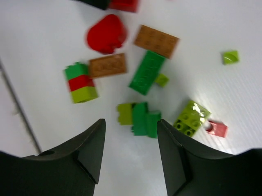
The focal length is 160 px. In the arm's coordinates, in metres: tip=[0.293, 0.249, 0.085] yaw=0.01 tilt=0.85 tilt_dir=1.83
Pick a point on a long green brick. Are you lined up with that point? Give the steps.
Long green brick: at (147, 71)
Going straight down, the gripper lands at: (146, 113)
Error right in the picture ≈ -0.003 m
Error up in the picture ≈ 0.061 m
Picture right, in the arm's axes = (cos(yaw), sin(yaw)) = (cos(0.01), sin(0.01)) = (1.000, 0.010)
Picture up, in the arm's axes = (-sin(yaw), cos(yaw)) = (-0.010, 1.000)
Move = error right · picture right + error up · picture up = -0.003 · (1.000, 0.010) + 0.061 · (-0.010, 1.000) = (-0.004, 0.061) m
New position = tip + move = (0.293, 0.249) + (-0.004, 0.061) = (0.289, 0.310) m
Distance to move = √((-0.004)² + 0.061²) = 0.061 m
Lined up (within 0.02 m)? 0.061 ≥ 0.02, so no
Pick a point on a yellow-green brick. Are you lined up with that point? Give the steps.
Yellow-green brick: at (191, 118)
Going straight down, the gripper lands at: (146, 113)
Error right in the picture ≈ 0.059 m
Error up in the picture ≈ -0.007 m
Picture right, in the arm's axes = (cos(yaw), sin(yaw)) = (cos(0.01), sin(0.01)) = (1.000, 0.010)
Picture up, in the arm's axes = (-sin(yaw), cos(yaw)) = (-0.010, 1.000)
Move = error right · picture right + error up · picture up = 0.059 · (1.000, 0.010) + (-0.007) · (-0.010, 1.000) = (0.059, -0.006) m
New position = tip + move = (0.293, 0.249) + (0.059, -0.006) = (0.352, 0.243) m
Distance to move = √(0.059² + (-0.006)²) = 0.059 m
Lined up (within 0.02 m)? 0.059 ≥ 0.02, so no
